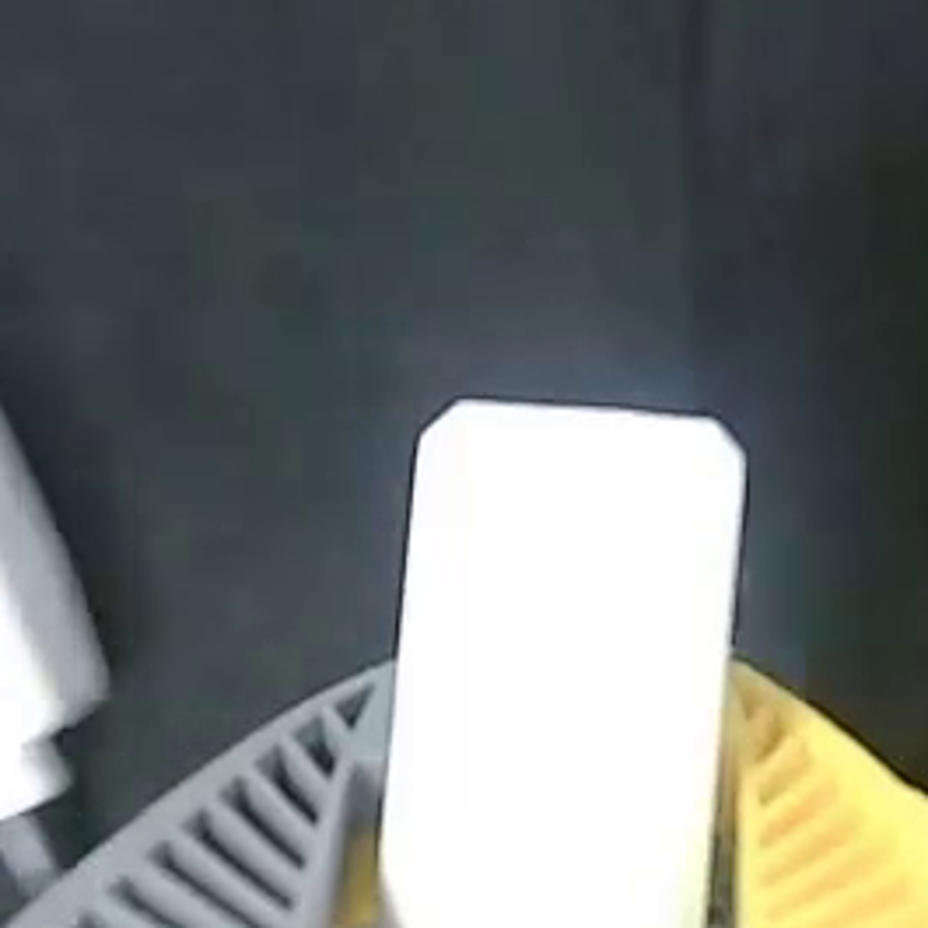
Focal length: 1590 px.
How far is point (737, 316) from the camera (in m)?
0.17
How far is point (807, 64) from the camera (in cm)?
16.4
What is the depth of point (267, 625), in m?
0.18
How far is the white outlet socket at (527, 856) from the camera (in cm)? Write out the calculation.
Real size ≈ 2.3 cm
Edge pixels: (380, 844), (712, 871)
Size in pixels = √((712 − 380)² + (871 − 844)²) = 333 px
Distance = focal length × real size ÷ size in pixels = 1590 × 2.3 ÷ 333 = 11.0 cm
